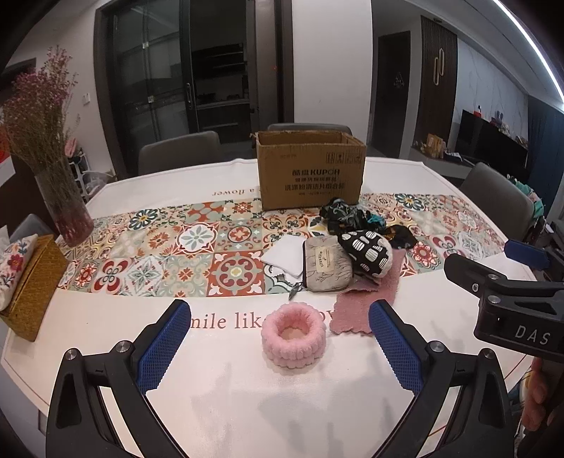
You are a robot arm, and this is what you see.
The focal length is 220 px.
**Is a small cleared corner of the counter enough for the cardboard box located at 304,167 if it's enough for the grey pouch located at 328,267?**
no

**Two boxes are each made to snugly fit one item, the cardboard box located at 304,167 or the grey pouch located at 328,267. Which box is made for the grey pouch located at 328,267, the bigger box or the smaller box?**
the smaller box

